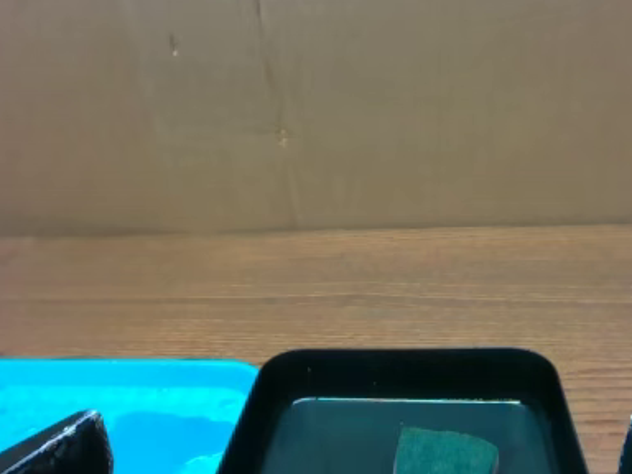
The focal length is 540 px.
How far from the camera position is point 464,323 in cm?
43.8

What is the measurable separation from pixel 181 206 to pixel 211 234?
4.9 cm

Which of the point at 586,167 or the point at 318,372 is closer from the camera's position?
the point at 318,372

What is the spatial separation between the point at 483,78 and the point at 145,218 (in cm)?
44.0

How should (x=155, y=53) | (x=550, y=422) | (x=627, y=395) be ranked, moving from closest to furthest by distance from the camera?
(x=550, y=422) < (x=627, y=395) < (x=155, y=53)

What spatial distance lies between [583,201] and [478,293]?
199 millimetres

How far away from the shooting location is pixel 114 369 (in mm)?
432

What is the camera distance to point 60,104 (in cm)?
64.3

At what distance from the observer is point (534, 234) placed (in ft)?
1.874

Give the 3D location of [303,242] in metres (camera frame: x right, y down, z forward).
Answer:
(-0.013, 0.007, 0.628)

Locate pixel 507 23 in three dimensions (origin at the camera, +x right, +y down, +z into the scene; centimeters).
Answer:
(18.6, -20.7, 50.5)

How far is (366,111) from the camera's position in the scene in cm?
57.4

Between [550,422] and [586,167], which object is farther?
[586,167]

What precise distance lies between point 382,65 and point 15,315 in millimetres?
446

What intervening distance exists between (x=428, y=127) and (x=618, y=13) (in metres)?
0.207

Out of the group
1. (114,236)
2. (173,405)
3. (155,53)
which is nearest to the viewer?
(173,405)

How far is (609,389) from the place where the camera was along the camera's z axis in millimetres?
346

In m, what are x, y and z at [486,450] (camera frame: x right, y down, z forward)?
(0.092, 0.115, 0.279)

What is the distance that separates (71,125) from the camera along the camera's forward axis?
2.148 feet

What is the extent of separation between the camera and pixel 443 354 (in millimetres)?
342

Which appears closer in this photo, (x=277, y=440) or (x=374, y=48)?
(x=277, y=440)

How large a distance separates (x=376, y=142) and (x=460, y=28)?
14.4 cm

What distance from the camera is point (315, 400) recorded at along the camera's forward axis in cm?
37.1
